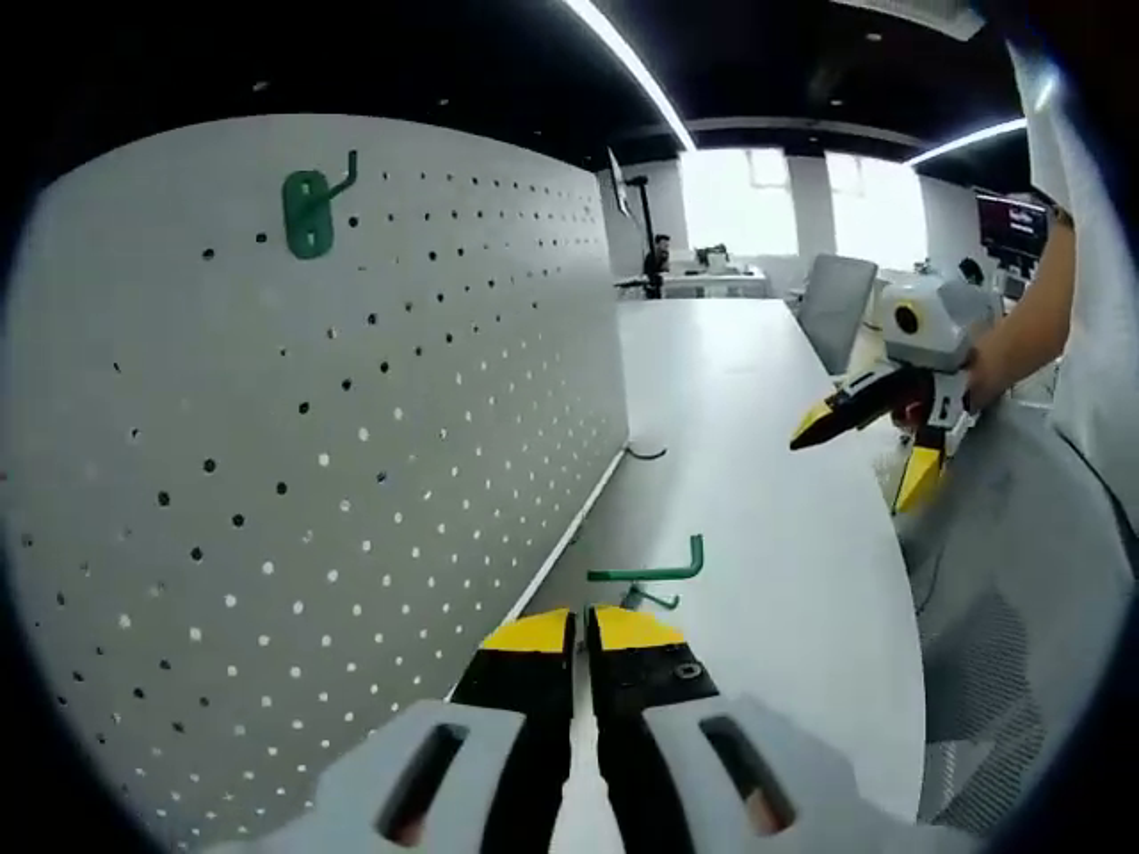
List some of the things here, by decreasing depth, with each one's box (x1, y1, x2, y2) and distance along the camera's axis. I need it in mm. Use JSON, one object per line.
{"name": "gray office chair", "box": [797, 254, 877, 375], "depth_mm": 929}
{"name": "green metal hook", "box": [281, 149, 358, 260], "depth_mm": 111}

